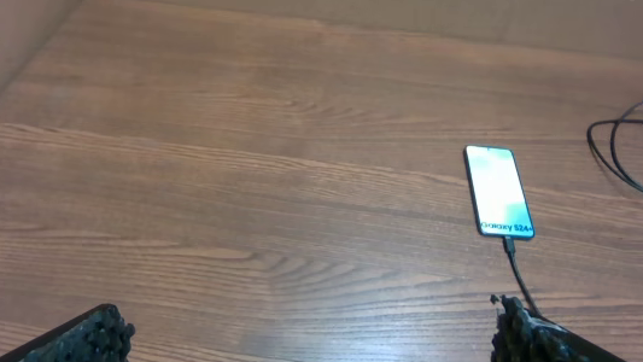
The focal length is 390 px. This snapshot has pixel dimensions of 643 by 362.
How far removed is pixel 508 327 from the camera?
0.093m

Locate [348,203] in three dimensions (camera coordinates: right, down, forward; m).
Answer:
(0.037, 0.031, 0.549)

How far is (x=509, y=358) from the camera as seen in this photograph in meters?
0.091

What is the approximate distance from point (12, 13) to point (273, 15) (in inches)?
18.00

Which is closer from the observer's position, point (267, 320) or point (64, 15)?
point (267, 320)

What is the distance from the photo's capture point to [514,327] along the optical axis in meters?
0.090

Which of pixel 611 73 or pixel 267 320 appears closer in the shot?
pixel 267 320

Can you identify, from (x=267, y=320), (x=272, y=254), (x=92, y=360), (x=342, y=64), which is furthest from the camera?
(x=342, y=64)

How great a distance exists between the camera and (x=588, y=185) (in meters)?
0.604

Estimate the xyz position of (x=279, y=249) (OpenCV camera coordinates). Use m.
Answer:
(-0.054, 0.087, 0.500)

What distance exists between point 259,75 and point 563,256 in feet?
1.799

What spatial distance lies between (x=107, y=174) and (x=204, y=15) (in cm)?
41.8

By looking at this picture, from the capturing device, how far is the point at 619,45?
79.9 centimetres

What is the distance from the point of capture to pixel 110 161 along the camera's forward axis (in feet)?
1.843

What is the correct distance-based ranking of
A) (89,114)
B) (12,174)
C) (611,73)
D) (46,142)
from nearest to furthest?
(12,174) < (46,142) < (89,114) < (611,73)

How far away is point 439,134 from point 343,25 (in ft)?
1.082

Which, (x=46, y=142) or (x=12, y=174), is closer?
(x=12, y=174)

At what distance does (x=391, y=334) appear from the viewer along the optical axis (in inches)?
17.59

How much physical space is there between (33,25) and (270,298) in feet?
2.190

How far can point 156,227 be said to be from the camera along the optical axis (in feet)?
1.654

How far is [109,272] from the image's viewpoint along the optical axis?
46.5 cm

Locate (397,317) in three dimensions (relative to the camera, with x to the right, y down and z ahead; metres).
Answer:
(0.089, 0.161, 0.460)

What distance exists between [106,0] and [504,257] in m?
0.885
